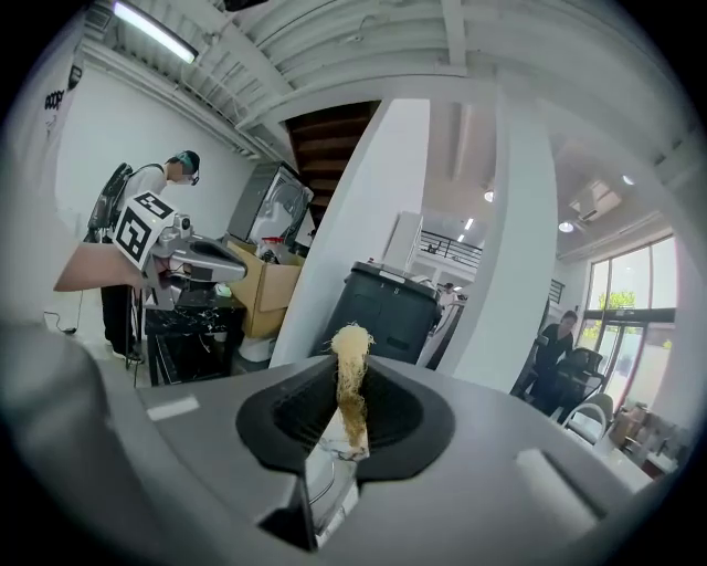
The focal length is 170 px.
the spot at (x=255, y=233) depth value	139 centimeters
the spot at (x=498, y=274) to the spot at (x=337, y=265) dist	91 centimeters
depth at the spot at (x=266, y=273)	78 centimeters
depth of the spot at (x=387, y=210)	157 centimeters
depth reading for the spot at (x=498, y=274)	41 centimeters
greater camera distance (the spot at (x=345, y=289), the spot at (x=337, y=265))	the spot at (x=337, y=265)
